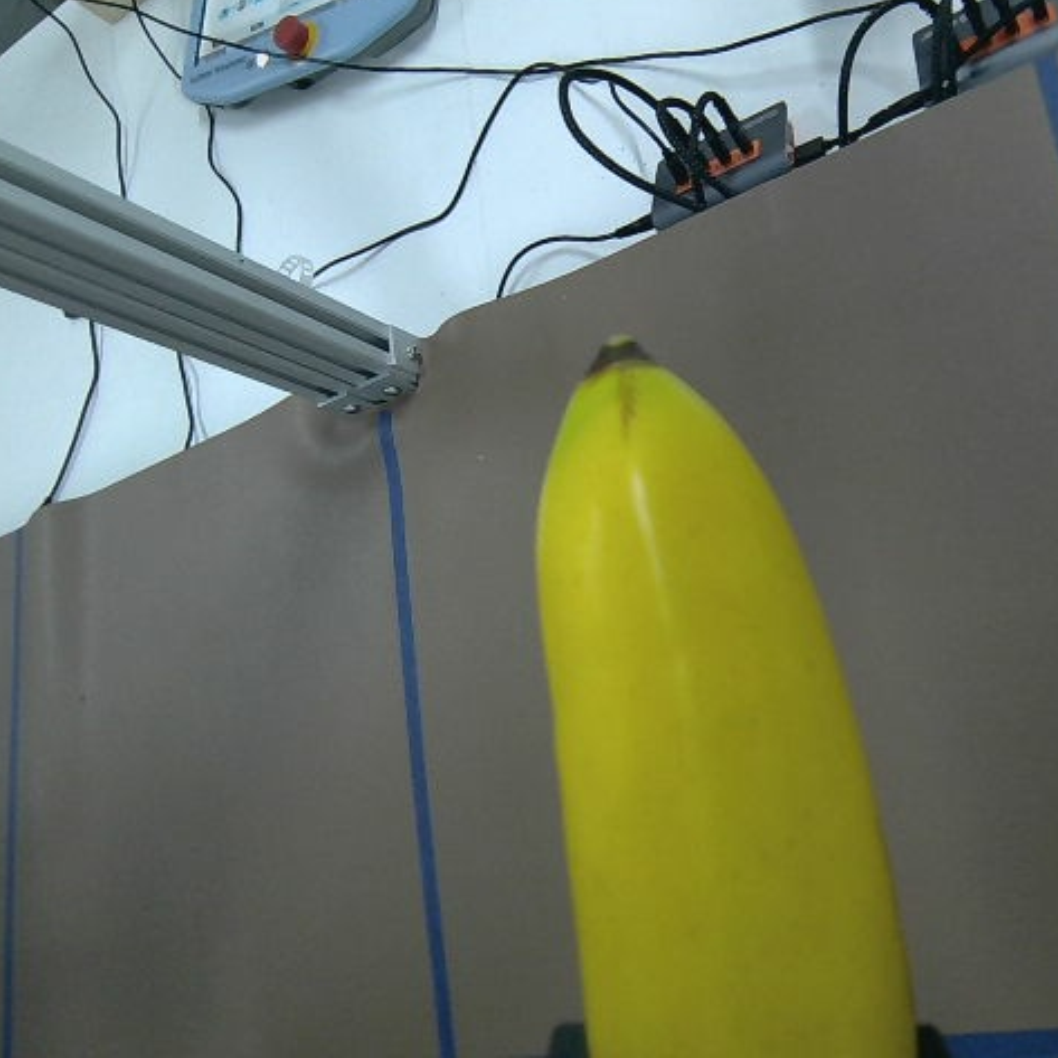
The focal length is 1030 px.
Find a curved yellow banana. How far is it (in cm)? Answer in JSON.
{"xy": [737, 918], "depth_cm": 11.9}
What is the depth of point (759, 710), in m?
0.128
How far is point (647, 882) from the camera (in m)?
0.124
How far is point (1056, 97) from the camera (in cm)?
45.3
